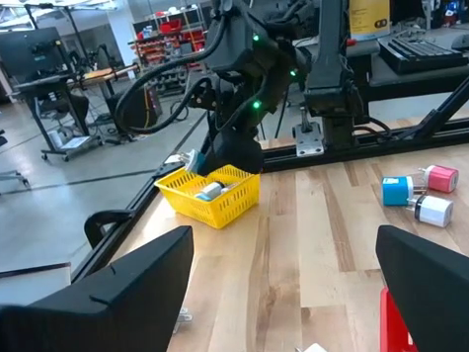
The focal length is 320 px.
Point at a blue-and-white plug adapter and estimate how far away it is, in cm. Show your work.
Position in the image: (400, 189)
Edge pixels: (403, 176), (403, 206)
Apparent size = 206 - 176 = 30 px
Real size ≈ 3.9 cm
Distance = focal length * real size / apparent size = 320 * 3.9 / 30 = 41.6 cm
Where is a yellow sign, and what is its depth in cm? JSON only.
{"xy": [371, 28], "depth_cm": 86.1}
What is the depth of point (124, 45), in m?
4.836
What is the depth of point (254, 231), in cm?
44.4
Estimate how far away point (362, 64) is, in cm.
80.5
